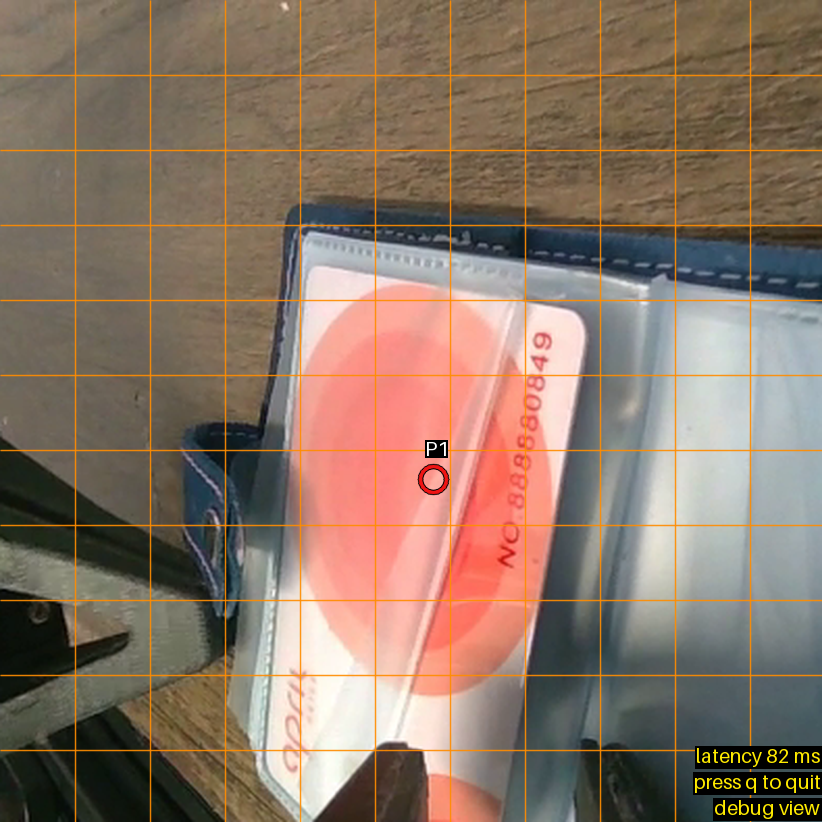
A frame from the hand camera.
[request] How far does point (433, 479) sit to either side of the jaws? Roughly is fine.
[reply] 9 mm left
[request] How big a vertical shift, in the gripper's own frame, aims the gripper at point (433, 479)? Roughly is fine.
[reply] 30 mm up
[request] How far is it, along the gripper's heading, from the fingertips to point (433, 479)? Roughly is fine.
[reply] 22 mm
